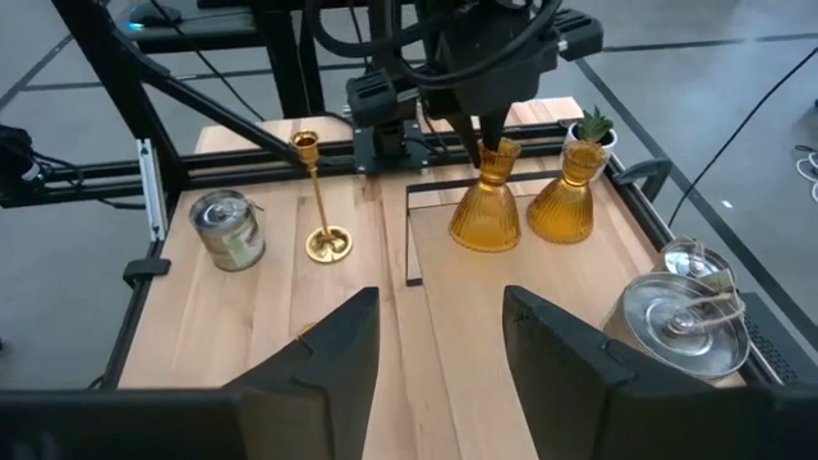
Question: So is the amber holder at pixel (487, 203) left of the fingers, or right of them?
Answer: right

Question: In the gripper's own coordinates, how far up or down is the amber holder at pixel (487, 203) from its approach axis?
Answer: down by 60 mm

